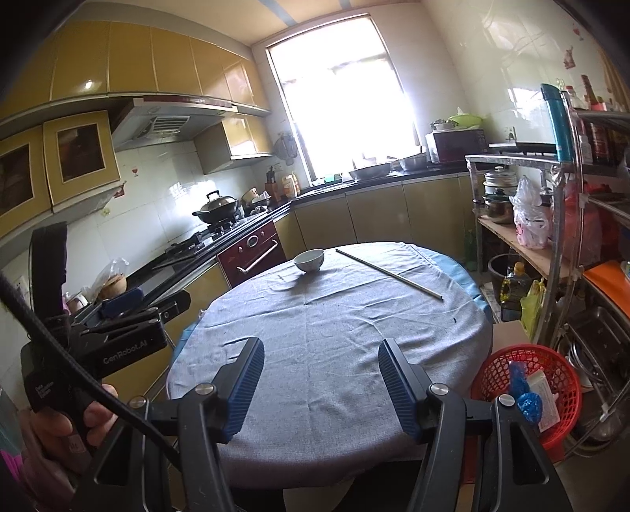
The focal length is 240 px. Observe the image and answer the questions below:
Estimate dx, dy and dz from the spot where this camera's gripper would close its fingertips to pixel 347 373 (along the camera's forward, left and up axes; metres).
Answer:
(0.277, -0.051, -0.134)

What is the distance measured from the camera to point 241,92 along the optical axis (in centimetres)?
153.7

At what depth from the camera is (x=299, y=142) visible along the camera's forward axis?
84.62 inches

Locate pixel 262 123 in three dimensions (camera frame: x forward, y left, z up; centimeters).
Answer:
(200.7, 55.5, 153.3)

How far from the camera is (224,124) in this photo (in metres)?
1.469

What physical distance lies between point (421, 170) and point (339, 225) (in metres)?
0.785

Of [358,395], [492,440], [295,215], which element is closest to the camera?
[492,440]

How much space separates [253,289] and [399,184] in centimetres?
126.4

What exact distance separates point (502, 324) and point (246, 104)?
224.3 cm

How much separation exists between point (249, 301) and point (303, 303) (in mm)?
222

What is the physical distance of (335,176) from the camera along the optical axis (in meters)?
2.226

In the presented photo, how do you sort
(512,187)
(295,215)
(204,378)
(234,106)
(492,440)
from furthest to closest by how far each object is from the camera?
(295,215), (234,106), (512,187), (204,378), (492,440)

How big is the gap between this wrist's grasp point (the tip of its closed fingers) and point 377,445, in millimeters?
247

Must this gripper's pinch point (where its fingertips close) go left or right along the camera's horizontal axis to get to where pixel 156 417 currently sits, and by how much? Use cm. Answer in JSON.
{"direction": "left", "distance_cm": 6.0}

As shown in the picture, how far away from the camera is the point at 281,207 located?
167.9 cm

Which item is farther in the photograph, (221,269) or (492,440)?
(221,269)

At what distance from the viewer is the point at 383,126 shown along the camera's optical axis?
1.900m

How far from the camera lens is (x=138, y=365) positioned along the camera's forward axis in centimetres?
60.3

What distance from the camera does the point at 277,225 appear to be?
1599 mm

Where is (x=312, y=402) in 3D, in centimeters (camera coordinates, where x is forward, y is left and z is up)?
(36.7, 0.9, -20.8)

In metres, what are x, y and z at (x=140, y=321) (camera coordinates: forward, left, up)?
(0.139, 0.129, -0.032)

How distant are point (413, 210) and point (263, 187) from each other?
5.127 ft

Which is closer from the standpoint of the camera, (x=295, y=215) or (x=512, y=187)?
(x=512, y=187)

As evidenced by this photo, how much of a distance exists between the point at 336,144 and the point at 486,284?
183.2 cm

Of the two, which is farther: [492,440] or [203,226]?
[203,226]

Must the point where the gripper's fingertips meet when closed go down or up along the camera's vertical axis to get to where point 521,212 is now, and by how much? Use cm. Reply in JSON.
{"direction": "up", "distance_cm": 24.7}

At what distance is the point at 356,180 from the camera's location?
1776 millimetres
